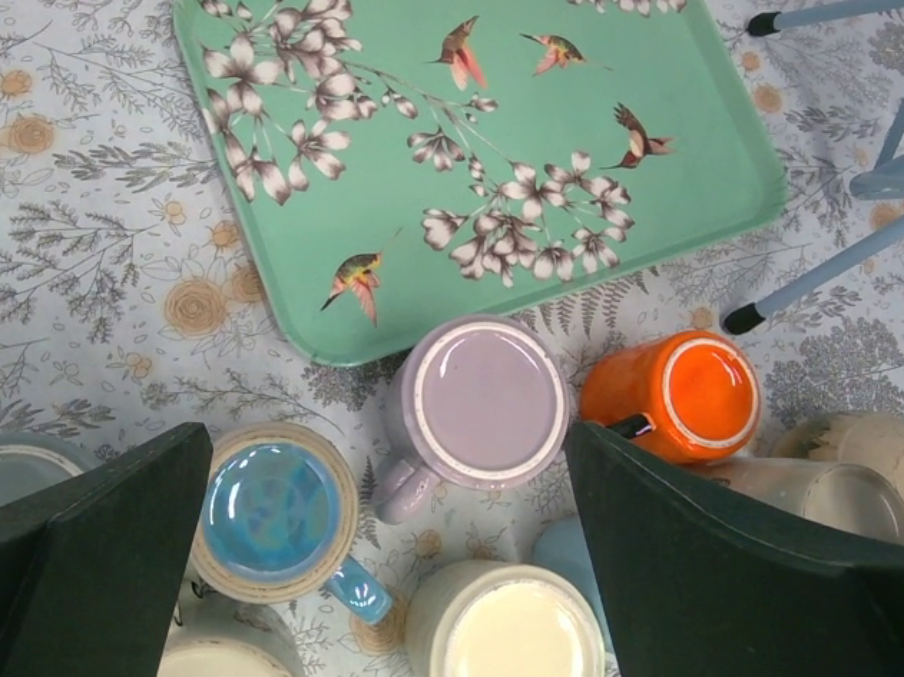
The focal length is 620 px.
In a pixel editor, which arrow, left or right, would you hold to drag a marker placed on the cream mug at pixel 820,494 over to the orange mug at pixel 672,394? Left
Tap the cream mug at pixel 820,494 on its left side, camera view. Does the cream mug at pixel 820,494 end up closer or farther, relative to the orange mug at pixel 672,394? Farther
